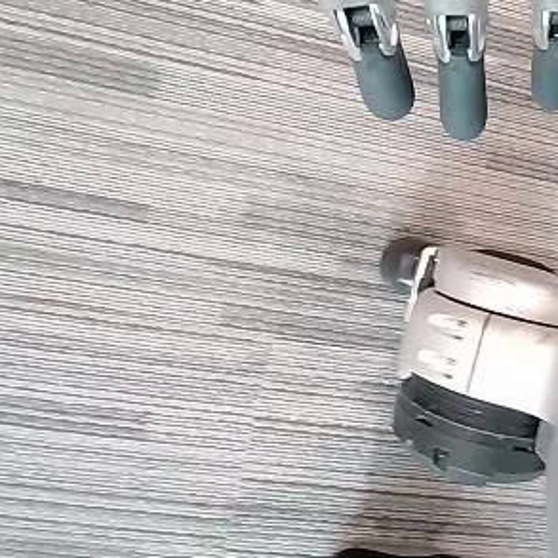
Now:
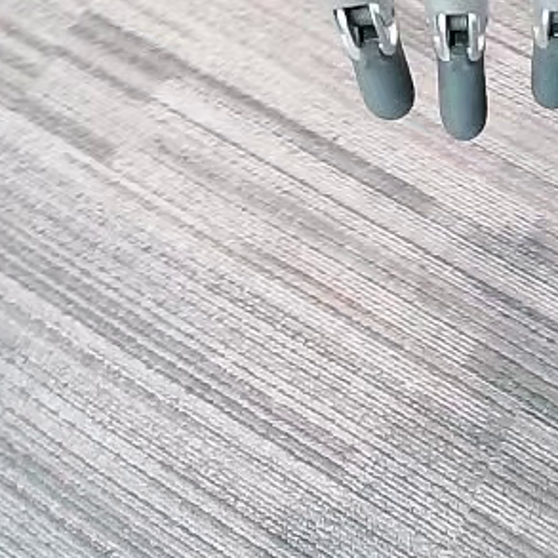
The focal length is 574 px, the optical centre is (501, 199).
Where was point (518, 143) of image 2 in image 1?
[205, 142]
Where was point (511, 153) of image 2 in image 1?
[201, 151]
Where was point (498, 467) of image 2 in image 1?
[263, 381]
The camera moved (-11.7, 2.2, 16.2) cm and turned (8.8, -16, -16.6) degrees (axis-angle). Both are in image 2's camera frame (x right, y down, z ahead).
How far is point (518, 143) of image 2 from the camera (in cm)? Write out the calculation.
Same point in image 1: (205, 142)
Lens distortion: small
With the camera's turn undone = (205, 142) rotated by (-8.8, 16, 16.6) degrees = (400, 179)
Parallax in x = 400 - 518 = -118 px
Pixels from centre = 400 - 501 = -101 px
Depth = (focal length * move right - pixels from centre * move ahead) / parallax = (574 * (-11.7) - (-101) * 16.2) / (-118) = (-6715.8 - (-1636.2)) / (-118) = -5079.6 / (-118) = 43.0 cm
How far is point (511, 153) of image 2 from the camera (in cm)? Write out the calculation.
Same point in image 1: (201, 151)
Lens distortion: small
With the camera's turn undone = (201, 151) rotated by (-8.8, 16, 16.6) degrees = (394, 185)
Parallax in x = 394 - 511 = -117 px
Pixels from centre = 394 - 501 = -107 px
Depth = (focal length * move right - pixels from centre * move ahead) / parallax = (574 * (-11.7) - (-107) * 16.2) / (-117) = (-6715.8 - (-1733.4)) / (-117) = -4982.4 / (-117) = 42.6 cm
